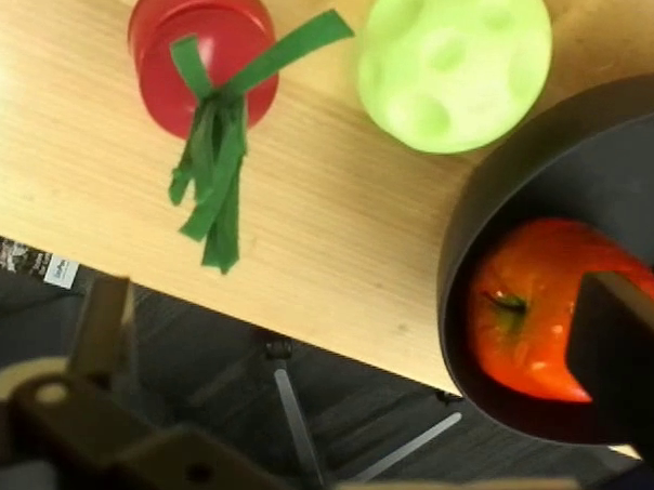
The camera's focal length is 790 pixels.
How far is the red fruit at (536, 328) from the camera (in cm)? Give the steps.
Actual size: about 7.2 cm
Opposite edges: (494, 380), (609, 240)
Apparent size = sqrt((609 - 494)^2 + (380 - 240)^2) = 181 px
Distance from the camera = focal length * actual size / apparent size = 790 * 7.2 / 181 = 31.4 cm
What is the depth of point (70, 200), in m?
0.348
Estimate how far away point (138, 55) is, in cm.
26.6
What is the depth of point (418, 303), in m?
0.388
